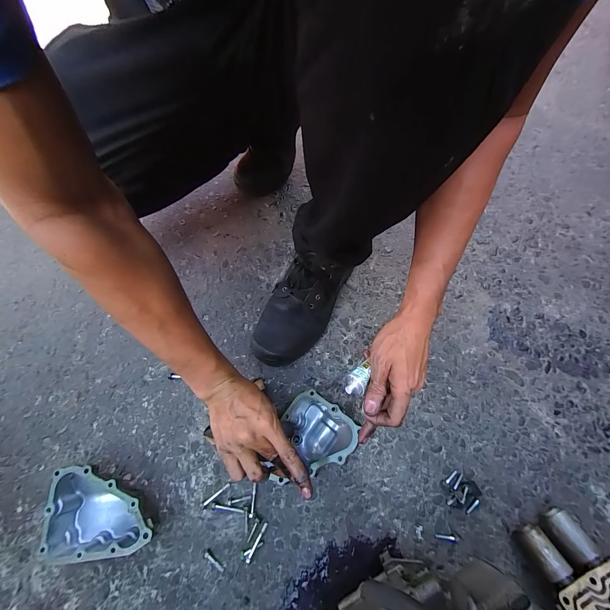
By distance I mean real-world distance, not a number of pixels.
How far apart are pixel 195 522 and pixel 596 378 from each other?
70.8 centimetres

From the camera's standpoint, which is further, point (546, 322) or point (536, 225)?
point (536, 225)

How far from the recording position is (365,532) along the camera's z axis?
403mm

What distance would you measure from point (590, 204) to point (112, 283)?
0.89m

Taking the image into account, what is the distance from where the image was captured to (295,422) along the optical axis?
17.19 inches

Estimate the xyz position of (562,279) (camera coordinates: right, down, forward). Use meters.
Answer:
(0.510, -0.051, 0.534)

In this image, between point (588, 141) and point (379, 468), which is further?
point (588, 141)

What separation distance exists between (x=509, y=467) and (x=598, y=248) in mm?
482

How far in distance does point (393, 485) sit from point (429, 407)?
0.450 feet

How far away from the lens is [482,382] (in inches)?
18.62

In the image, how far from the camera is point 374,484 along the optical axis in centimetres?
42.6

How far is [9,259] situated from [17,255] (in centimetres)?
1.7

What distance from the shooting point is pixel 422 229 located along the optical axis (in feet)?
1.09

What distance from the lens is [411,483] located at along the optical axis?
0.42 metres

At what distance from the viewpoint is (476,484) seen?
1.376 feet

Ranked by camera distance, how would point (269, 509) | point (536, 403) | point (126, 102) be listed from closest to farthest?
point (126, 102) → point (269, 509) → point (536, 403)

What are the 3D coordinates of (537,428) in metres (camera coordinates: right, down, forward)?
(0.383, 0.204, 0.444)

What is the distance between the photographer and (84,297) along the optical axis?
1.807 ft

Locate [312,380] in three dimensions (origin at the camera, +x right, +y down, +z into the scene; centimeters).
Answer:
(1.4, 13.5, 48.2)

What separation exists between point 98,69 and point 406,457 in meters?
0.68

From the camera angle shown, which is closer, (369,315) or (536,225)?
(369,315)

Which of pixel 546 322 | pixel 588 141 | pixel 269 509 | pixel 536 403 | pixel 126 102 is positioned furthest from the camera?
pixel 588 141

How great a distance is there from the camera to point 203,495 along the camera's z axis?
1.386 feet
